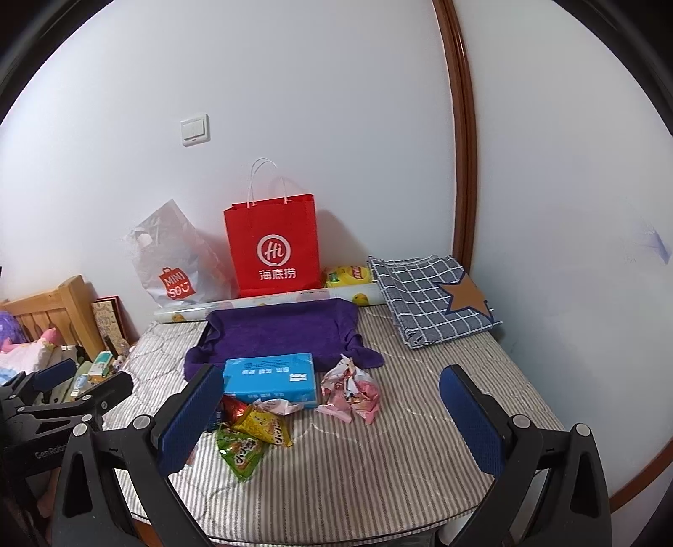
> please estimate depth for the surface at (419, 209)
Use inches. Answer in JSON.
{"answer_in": 29.4}
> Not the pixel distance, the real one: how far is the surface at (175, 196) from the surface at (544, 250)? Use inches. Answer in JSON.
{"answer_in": 39.5}
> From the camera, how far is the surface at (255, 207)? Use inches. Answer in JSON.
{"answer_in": 22.7}
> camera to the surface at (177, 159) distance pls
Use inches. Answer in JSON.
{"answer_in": 23.5}
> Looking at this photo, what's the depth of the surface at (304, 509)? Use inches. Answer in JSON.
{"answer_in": 9.5}
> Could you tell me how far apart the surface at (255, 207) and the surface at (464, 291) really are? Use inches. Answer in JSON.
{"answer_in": 22.4}
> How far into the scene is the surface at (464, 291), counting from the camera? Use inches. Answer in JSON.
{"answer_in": 24.4}
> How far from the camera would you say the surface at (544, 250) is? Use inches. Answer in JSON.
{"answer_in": 17.2}
